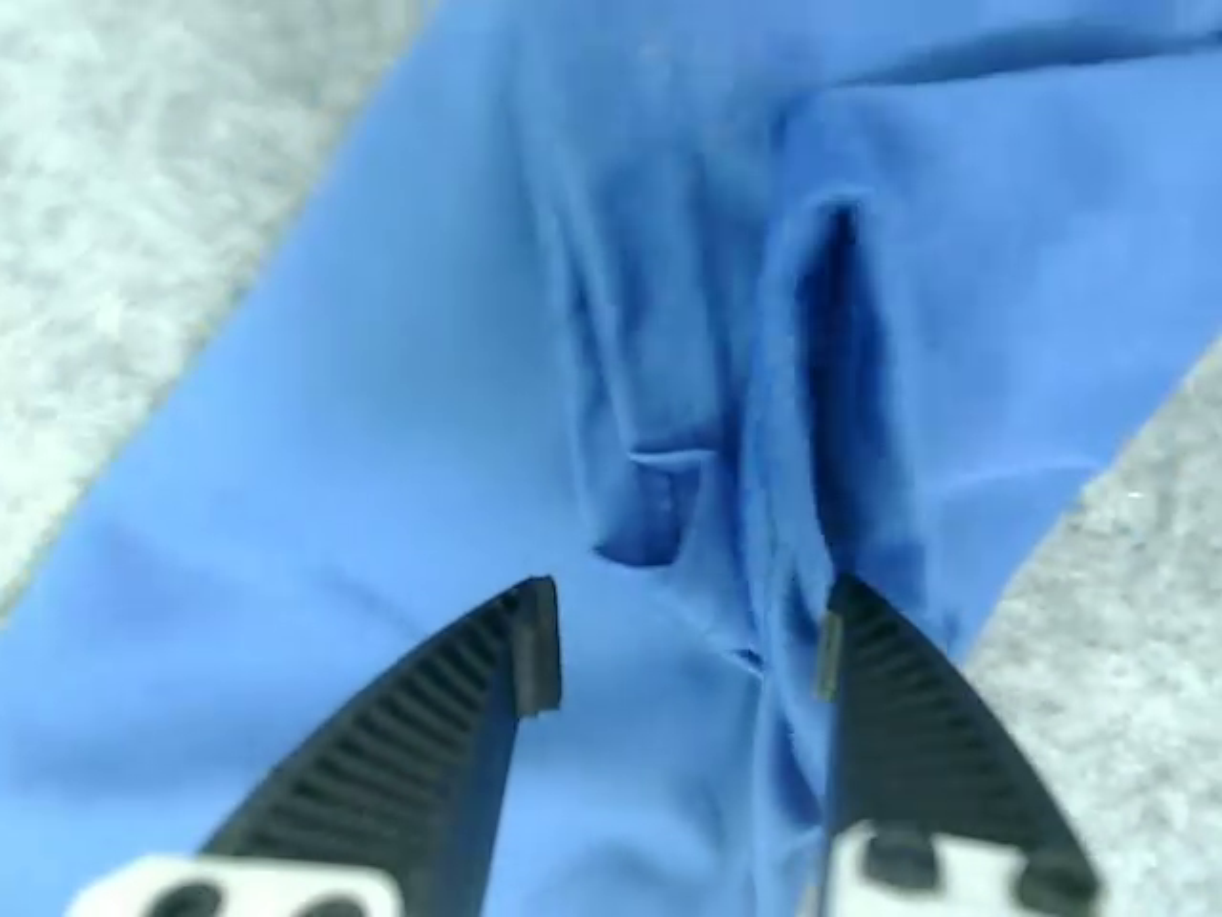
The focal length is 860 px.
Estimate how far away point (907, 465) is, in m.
0.13
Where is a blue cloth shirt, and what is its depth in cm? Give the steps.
Pixel: (384, 476)
Endpoints: (119, 458), (1110, 458)
Size in the image = 1110 - 119 = 991 px
Physical size: about 16.8 cm
Depth = focal length * physical size / size in the image = 860 * 16.8 / 991 = 14.6 cm
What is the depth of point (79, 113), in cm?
13.5
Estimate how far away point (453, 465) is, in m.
0.15
